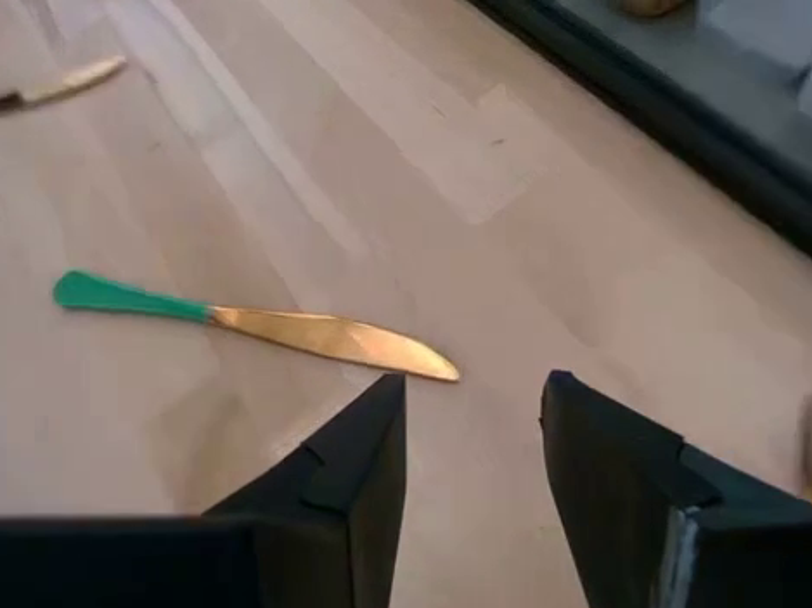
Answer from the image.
Report the vector from the camera to the gold blade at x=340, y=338 as three numbers in millimetres, with axes x right, y down, z forward.
(-38, 12, 266)
what's the x/y/z offset of the teal handle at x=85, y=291 from the fingertips in millimetres? camera axes: x right, y down, z forward
(-193, -30, 195)
